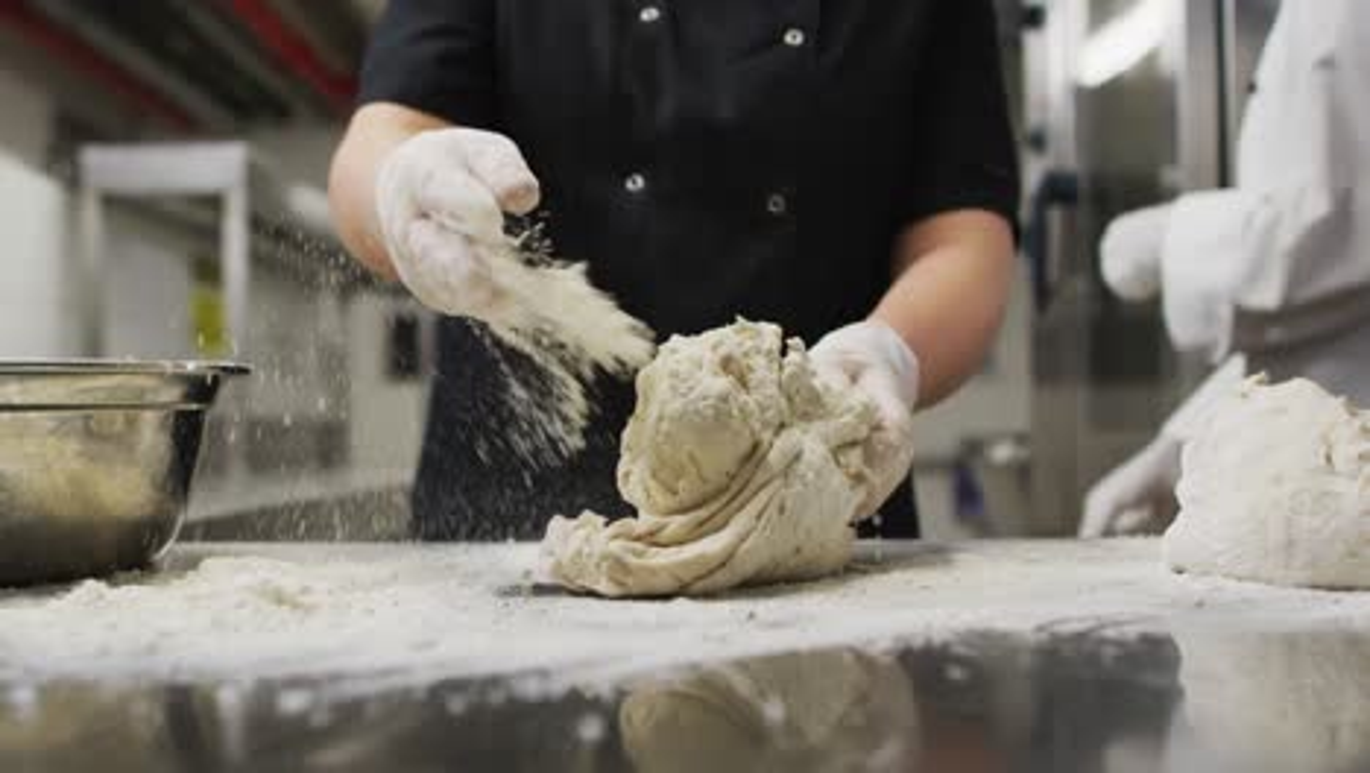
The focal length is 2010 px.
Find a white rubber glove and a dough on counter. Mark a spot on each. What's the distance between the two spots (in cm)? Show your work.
White rubber glove: pixel (885, 390), depth ≈ 125.8 cm
Dough on counter: pixel (724, 472), depth ≈ 114.8 cm
Offset in the image plane ≈ 11.3 cm
Depth offset = 125.8 − 114.8 = 11.0 cm
Straight-line distance = √(offset in the image plane² + depth offset²) = √(11.3² + 11.0²) = 15.8 cm
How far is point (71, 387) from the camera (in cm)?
115.0
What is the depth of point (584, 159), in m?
1.502
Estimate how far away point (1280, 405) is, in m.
1.190
